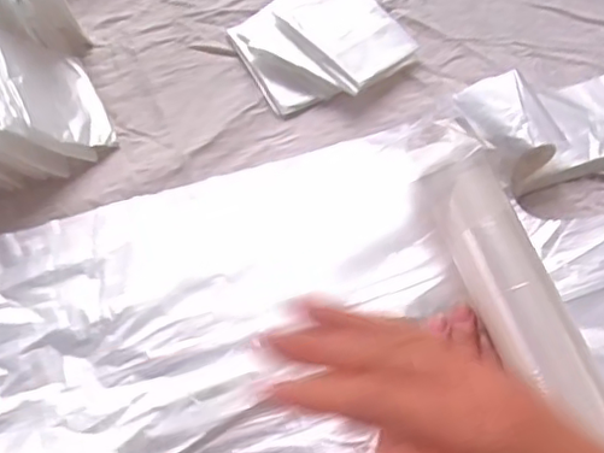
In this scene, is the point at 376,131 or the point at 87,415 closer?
the point at 87,415

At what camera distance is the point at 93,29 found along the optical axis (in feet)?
1.629

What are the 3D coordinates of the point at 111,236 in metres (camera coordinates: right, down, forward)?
(-0.105, 0.006, 0.396)

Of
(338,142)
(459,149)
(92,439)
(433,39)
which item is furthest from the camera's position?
(433,39)

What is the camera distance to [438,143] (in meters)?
0.376

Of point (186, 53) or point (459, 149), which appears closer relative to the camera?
point (459, 149)

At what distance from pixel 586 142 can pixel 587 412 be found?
17.9cm

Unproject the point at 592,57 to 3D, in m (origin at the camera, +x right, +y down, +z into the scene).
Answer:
(0.199, -0.116, 0.472)

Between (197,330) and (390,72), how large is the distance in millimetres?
216

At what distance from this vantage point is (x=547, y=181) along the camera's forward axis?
41.3cm

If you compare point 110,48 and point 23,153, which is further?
point 110,48

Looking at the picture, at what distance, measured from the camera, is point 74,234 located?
395 mm

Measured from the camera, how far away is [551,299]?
33.7 centimetres

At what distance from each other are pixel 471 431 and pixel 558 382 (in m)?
0.124

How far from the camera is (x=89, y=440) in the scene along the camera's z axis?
334 mm

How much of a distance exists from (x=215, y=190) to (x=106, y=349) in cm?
11.0

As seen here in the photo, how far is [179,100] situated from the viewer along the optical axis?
46.0 cm

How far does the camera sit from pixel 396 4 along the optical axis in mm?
509

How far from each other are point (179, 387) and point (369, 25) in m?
0.272

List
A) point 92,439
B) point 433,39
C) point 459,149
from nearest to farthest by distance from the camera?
point 92,439 → point 459,149 → point 433,39

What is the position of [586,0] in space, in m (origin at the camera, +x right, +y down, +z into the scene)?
(0.209, -0.166, 0.504)

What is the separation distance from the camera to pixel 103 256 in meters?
0.389

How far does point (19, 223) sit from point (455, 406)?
0.937 feet
